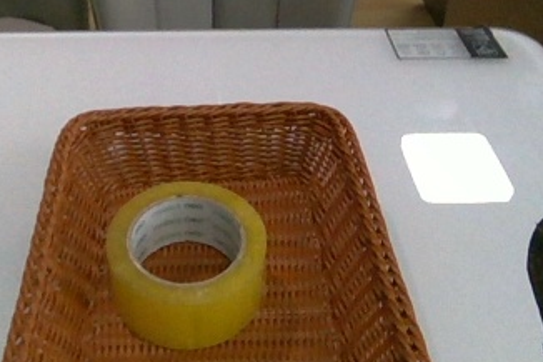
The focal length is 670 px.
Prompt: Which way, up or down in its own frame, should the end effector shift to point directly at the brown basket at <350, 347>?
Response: down

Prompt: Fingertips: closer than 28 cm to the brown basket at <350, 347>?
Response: no

